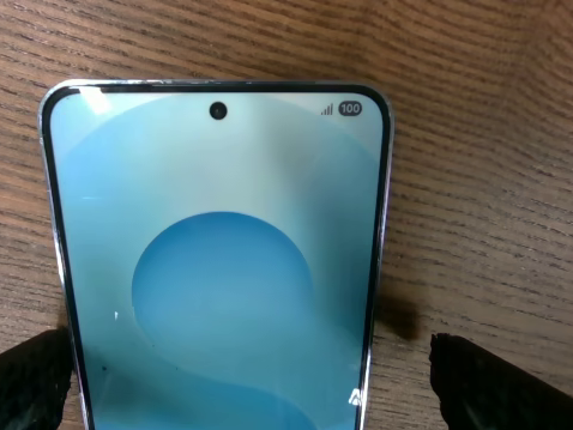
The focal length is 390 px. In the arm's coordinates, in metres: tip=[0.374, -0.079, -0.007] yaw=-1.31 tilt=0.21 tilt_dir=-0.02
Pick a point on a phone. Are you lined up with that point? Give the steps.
Phone: pixel (222, 264)
Where the gripper would land: (254, 354)
Error right in the image ≈ -0.007 m
Error up in the image ≈ 0.024 m
Image right, in the arm's axes = (cos(yaw), sin(yaw)) = (cos(-1.31), sin(-1.31)) = (0.258, -0.966)
Image up, in the arm's axes = (-sin(yaw), cos(yaw)) = (0.966, 0.258)
Move = error right × image right + error up × image up = -0.007 × (0.258, -0.966) + 0.024 × (0.966, 0.258) = (0.021, 0.013) m
New position = tip + move = (0.374, -0.079) + (0.021, 0.013) = (0.395, -0.066) m
Length of the move = √(0.021² + 0.013²) = 0.025 m
Lined up (within 0.02 m)? 0.025 ≥ 0.02, so no
